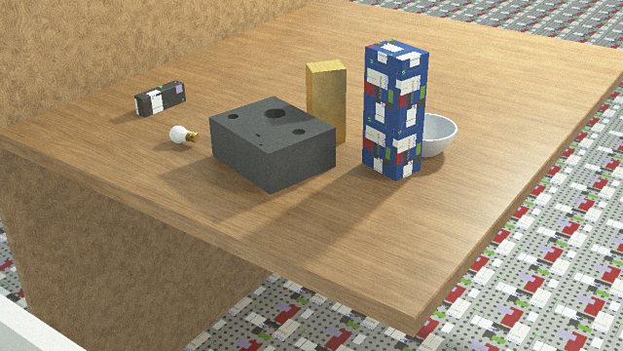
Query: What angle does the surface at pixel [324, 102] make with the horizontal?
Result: Roughly 90 deg.
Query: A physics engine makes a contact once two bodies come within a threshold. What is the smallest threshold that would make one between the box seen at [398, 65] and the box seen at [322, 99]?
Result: Roughly 7.1 centimeters.
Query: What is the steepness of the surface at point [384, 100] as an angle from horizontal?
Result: Roughly 90 deg.
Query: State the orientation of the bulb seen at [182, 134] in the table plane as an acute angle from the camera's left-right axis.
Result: Roughly 23 deg.
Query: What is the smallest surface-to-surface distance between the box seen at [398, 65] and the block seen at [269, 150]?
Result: Roughly 4.3 centimeters.
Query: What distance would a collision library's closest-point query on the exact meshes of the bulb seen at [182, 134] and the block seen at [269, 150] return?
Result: Roughly 4.4 centimeters.
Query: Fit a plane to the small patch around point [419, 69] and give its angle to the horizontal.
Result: Roughly 90 deg.
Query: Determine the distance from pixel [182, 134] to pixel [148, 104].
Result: Roughly 14.5 centimeters.
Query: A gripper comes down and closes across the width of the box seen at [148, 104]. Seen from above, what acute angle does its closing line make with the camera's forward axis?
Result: Roughly 49 deg.
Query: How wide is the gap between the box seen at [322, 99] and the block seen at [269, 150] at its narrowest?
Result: Roughly 1.6 centimeters.
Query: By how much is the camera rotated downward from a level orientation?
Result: Roughly 30 deg.
